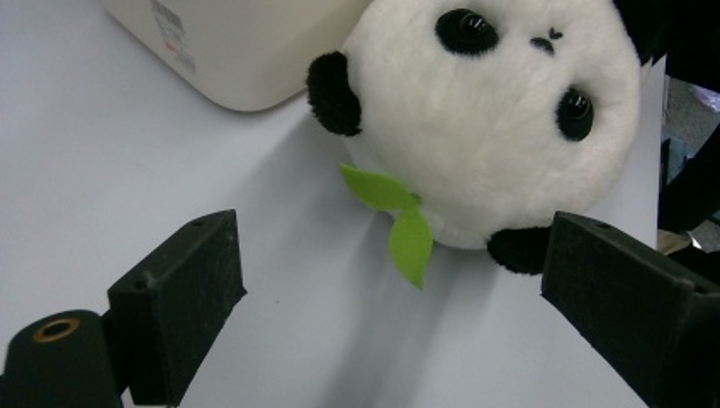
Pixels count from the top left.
How far away from the viewer does the spot at pixel column 469, row 243 sit? Roughly is fine. Say it as you would aloud.
Answer:
Sixteen centimetres.
How far is it from the spot at pixel column 318, row 220 over to the spot at pixel column 469, row 243? Roughly is fine. Say it as you would aloud.
Answer:
Eight centimetres.
Find the depth of the spot at pixel column 318, row 220. Roughly is fine. Say it as you would aloud.
Answer:
Twenty centimetres.
Could you estimate how far the spot at pixel column 89, row 238 is from the camera? Roughly is fine. Say it as you would aloud.
Answer:
Eighteen centimetres.
Farther one, the spot at pixel column 21, row 99 or the spot at pixel column 579, row 238?
Answer:
The spot at pixel column 21, row 99.
What distance separates the spot at pixel column 617, row 160 from the camera? Roughly is fine. Say it as you would aloud.
Answer:
Fifteen centimetres.
